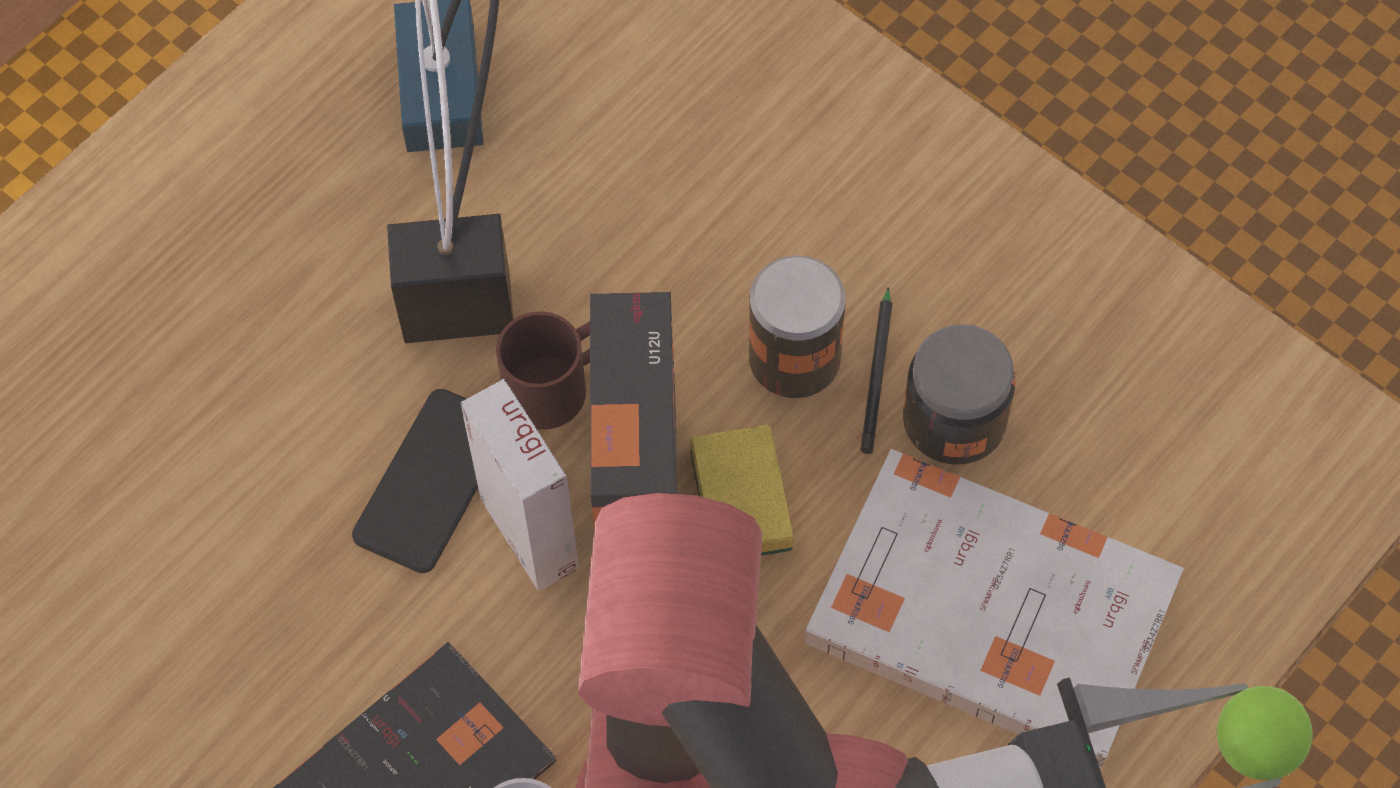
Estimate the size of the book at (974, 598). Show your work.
Real span ≈ 24.2 cm
Endpoints: (845, 546), (1142, 667)
Apparent span = √((1142 − 845)² + (667 − 546)²) = 321 px
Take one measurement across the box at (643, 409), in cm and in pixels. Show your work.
Real span ≈ 6.1 cm
Endpoints: (590, 411), (675, 409)
Apparent span = √((675 − 590)² + (411 − 409)²) = 85 px
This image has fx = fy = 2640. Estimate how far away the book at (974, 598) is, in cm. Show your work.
Depth = focal length × real span / apparent span = 2640 × 24.2 / 321 = 199.0 cm
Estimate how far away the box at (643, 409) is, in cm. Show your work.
Depth = focal length × real span / apparent span = 2640 × 6.1 / 85 = 189.5 cm
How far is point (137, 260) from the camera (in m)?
2.176
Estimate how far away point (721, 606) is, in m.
1.550
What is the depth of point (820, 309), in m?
2.025
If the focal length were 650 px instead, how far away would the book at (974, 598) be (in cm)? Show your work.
Depth = focal length × real span / apparent span = 650 × 24.2 / 321 = 49.0 cm
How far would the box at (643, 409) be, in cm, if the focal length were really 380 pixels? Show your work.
Depth = focal length × real span / apparent span = 380 × 6.1 / 85 = 27.3 cm
